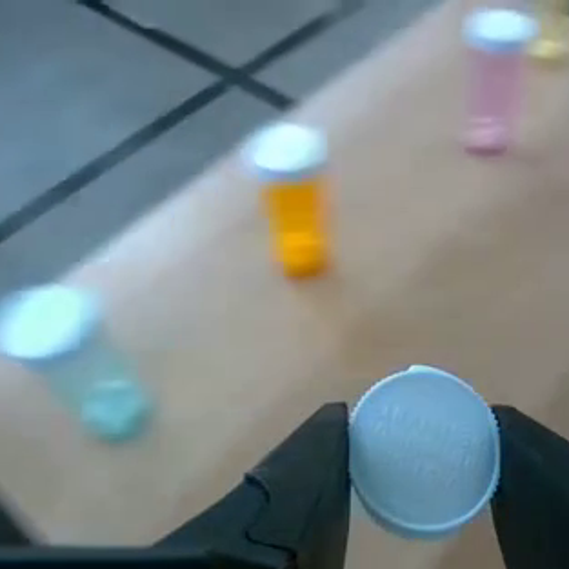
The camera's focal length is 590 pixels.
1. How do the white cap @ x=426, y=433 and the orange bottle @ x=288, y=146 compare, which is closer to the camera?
white cap
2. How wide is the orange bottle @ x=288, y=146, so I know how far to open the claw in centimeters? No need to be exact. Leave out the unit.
2
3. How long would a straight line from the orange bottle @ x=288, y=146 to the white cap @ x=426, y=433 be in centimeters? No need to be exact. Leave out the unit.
14
